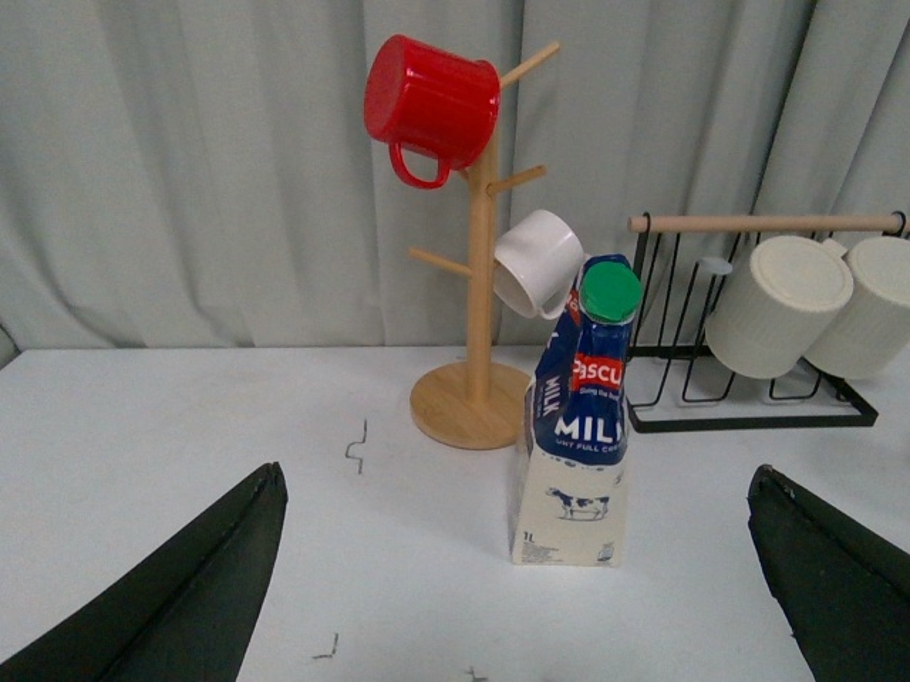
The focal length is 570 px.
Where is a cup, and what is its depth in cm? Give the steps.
Location: (538, 256)
Edge pixels: (515, 309), (556, 216)
Apparent size = sqrt((556 - 515)^2 + (309 - 216)^2) = 102 px
Physical size: about 8.6 cm
Depth = focal length * physical size / apparent size = 570 * 8.6 / 102 = 48.1 cm
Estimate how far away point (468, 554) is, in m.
0.40
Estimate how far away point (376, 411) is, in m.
0.54
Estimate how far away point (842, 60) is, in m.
0.45
